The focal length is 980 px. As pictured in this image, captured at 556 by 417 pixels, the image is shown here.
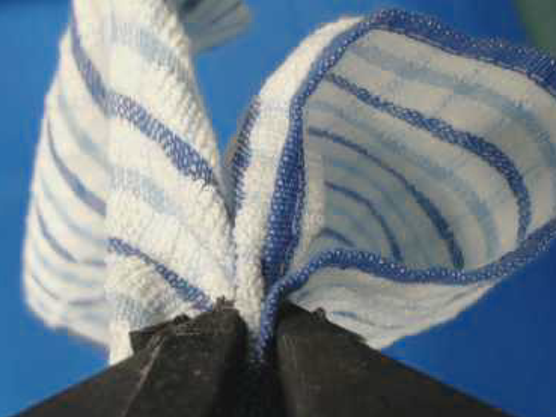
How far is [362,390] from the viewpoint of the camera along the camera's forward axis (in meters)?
0.10

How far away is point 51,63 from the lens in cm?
55.8

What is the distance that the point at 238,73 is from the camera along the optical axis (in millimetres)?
583

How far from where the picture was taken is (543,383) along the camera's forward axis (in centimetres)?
52.7

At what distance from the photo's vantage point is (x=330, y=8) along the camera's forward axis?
2.035 feet

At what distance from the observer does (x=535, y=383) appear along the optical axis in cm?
52.6

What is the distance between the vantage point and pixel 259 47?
0.59 meters

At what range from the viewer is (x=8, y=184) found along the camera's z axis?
51.7 cm

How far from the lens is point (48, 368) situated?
0.47m
